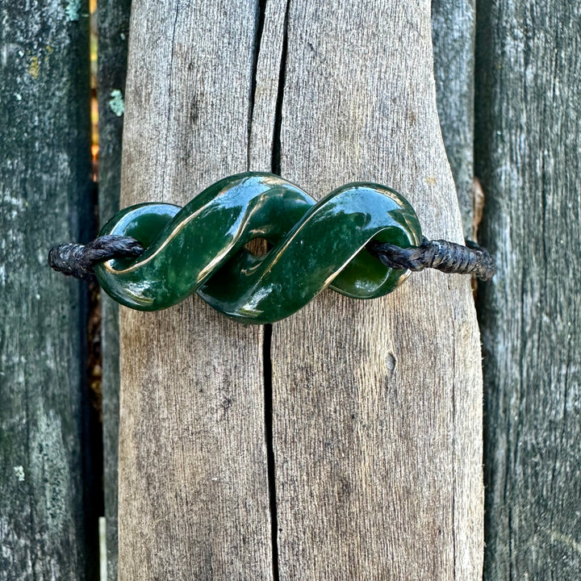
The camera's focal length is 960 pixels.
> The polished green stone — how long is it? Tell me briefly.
Around 1.7 in long.
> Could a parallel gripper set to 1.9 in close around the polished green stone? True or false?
true
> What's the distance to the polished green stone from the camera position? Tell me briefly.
About 5.2 in from the camera.
